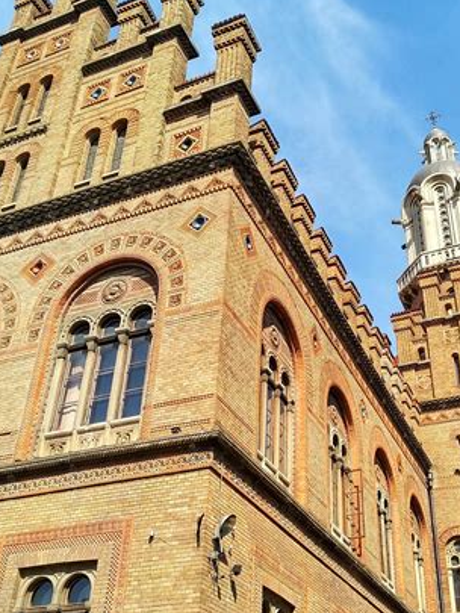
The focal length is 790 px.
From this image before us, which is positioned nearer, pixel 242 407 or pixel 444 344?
pixel 242 407

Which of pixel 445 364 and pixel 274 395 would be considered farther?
pixel 445 364

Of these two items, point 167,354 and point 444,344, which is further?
point 444,344

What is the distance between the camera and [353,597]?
16.4 metres

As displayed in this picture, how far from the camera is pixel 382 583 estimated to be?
60.2 feet

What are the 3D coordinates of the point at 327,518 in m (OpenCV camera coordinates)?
(2.04, 4.44, 16.35)

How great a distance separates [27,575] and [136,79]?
11.4m

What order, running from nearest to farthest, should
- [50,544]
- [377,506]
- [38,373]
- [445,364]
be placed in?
[50,544] → [38,373] → [377,506] → [445,364]

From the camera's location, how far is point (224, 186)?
14.7 m

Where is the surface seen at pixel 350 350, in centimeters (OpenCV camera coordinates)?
(311, 113, 2023)

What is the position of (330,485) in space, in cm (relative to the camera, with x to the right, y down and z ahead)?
(222, 395, 1727)

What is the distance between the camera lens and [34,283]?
15.6 m

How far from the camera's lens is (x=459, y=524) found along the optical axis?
24698 millimetres

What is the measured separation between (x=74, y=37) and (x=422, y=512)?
17.3 metres

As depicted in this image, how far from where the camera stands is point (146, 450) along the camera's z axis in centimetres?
1180

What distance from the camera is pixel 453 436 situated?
26219 millimetres

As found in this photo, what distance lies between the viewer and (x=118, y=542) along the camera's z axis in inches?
444

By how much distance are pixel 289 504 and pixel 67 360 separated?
4794mm

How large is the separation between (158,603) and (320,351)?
8.64m

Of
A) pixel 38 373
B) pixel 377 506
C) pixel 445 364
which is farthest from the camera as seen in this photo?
pixel 445 364

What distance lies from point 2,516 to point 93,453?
1847mm

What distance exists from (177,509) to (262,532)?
7.08 feet

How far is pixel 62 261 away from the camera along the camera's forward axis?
1562cm
